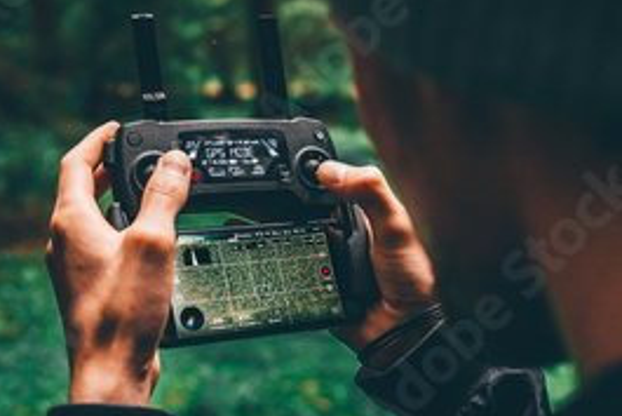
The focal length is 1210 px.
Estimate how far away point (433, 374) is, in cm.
72.8
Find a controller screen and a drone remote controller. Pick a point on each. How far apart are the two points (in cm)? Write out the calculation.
Controller screen: pixel (254, 280), depth ≈ 76.0 cm
Drone remote controller: pixel (247, 182), depth ≈ 76.8 cm
Offset in the image plane ≈ 6.2 cm
Depth offset = 76.8 − 76.0 = 0.8 cm
Total distance = √(offset in the image plane² + depth offset²) = √(6.2² + 0.8²) = 6.3 cm
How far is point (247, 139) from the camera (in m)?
0.780
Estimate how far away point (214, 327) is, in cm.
73.0
